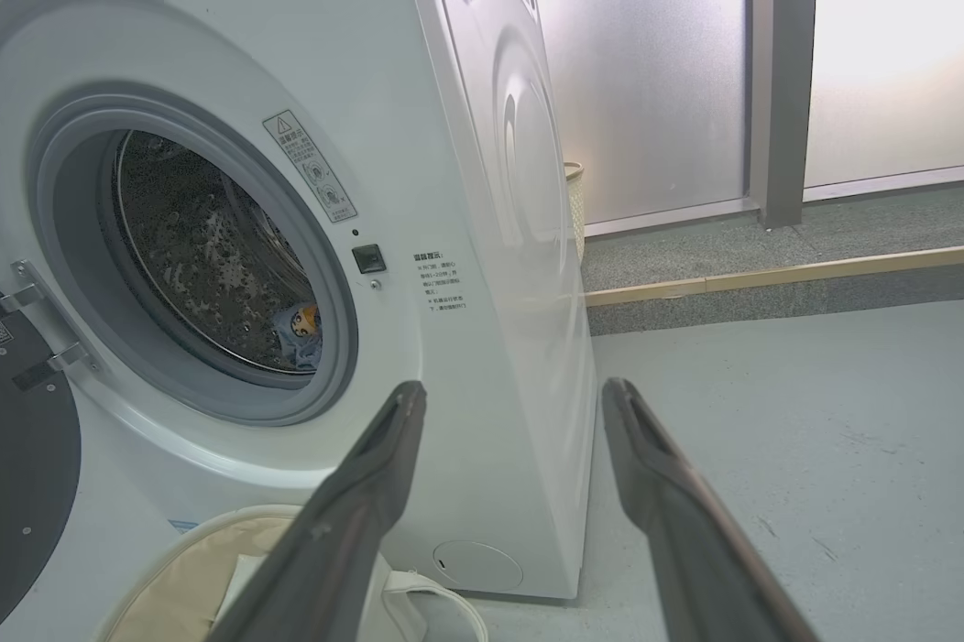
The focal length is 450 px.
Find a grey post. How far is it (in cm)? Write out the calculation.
Location: (777, 111)
Opposite edges: (748, 114), (808, 114)
Size in the image = 808 - 748 = 60 px
Physical size: about 13.3 cm
Depth = focal length * physical size / size in the image = 450 * 13.3 / 60 = 99.8 cm
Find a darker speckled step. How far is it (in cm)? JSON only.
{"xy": [846, 228], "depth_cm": 102.7}
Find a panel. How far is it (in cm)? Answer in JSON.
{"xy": [946, 83], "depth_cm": 96.8}
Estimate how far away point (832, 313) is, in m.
0.955
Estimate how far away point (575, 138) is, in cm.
118.6
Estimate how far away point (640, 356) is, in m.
0.993
